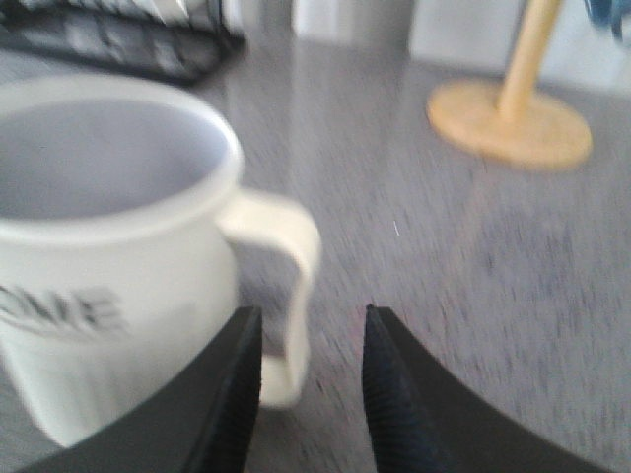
What's the distance from my viewpoint to the point at (584, 88)?
Answer: 503 millimeters
Checking: how far is the point at (90, 305) from my camera right now?
Answer: 119 millimeters
The point at (317, 310) — depth?
Answer: 225 millimeters
Tell me which of the point at (470, 35) and the point at (274, 322) is more distant from the lens.
Answer: the point at (470, 35)
Determine whether the point at (66, 445) is located at a distance greater than 200 millimeters from the camera.
Answer: no
At what distance from the camera does the point at (15, 367) appear?
Answer: 136 millimeters
How far is the point at (470, 35) away from the point at (90, 305)?
Answer: 501 millimeters
